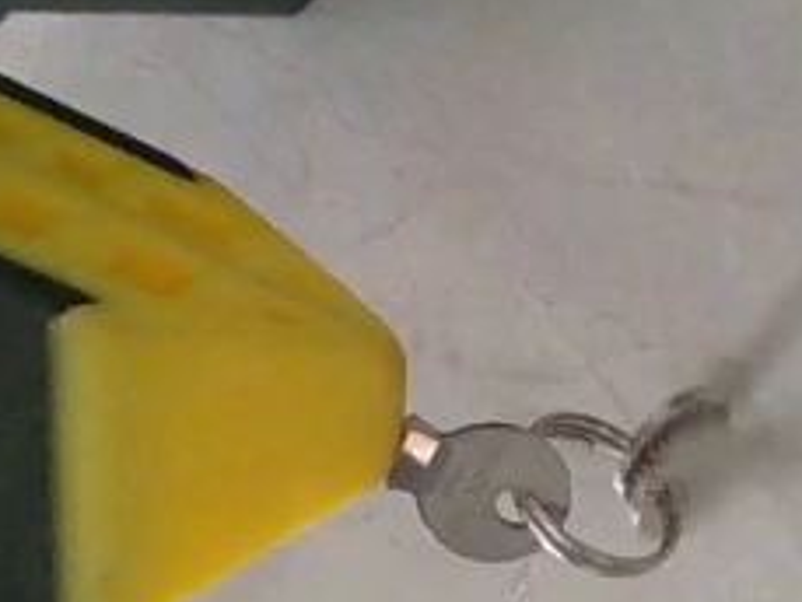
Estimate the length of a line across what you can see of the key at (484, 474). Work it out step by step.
True size ≈ 1.5 cm
Endpoints: (458, 555), (501, 425)
Apparent size = √((501 - 458)² + (555 - 425)²) = 137 px
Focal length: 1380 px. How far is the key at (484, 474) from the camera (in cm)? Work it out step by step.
Distance from the camera = focal length · true size / apparent size = 1380 · 1.5 / 137 = 15.1 cm
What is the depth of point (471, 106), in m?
0.27
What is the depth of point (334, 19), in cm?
30.2
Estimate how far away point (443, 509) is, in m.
0.15
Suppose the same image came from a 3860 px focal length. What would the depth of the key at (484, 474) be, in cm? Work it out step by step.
Distance from the camera = focal length · true size / apparent size = 3860 · 1.5 / 137 = 42.3 cm
